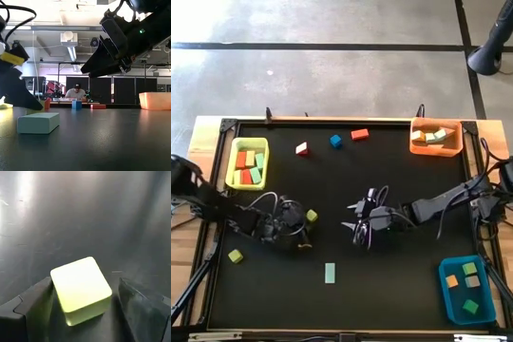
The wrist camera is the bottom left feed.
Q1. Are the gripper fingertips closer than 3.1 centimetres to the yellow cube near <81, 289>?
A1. Yep

